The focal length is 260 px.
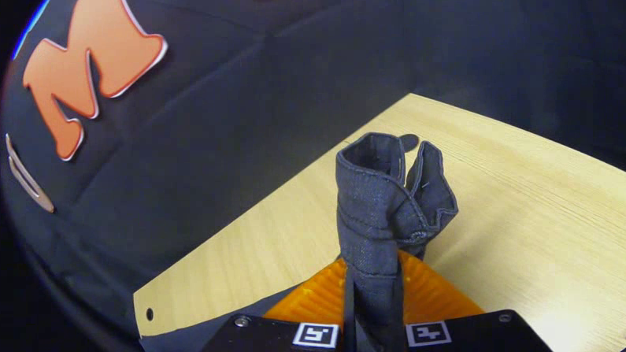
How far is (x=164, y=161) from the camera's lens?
18.37 inches

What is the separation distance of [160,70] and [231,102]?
0.535 feet

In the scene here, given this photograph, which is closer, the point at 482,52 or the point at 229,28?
the point at 229,28

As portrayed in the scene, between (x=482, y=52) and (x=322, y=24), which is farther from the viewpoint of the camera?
(x=482, y=52)

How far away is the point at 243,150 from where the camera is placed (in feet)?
1.671

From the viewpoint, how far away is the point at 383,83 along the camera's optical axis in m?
0.507

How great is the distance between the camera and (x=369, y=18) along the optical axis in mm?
403

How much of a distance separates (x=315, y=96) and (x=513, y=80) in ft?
1.827

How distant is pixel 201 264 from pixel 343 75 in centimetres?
55.4

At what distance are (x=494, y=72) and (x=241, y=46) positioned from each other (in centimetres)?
66.3

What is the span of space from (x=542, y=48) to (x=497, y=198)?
53.7 centimetres

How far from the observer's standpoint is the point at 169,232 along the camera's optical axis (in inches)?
22.73

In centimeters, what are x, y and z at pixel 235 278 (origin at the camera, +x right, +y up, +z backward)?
(-14.8, -21.0, -41.1)

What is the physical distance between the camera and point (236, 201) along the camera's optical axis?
58.1 centimetres

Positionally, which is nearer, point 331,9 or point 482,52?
point 331,9

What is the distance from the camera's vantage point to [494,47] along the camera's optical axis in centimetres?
46.2

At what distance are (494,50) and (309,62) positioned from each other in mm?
512

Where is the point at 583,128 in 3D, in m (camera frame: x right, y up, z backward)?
(0.768, 0.131, -0.395)

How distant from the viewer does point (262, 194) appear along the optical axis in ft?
1.922

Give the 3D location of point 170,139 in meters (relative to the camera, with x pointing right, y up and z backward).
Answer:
(-0.290, 0.071, -0.445)

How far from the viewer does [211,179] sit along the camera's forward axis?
0.529 meters

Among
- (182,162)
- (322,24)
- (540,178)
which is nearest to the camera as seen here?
(540,178)

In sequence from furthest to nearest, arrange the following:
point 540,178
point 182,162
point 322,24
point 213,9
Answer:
point 182,162
point 322,24
point 213,9
point 540,178
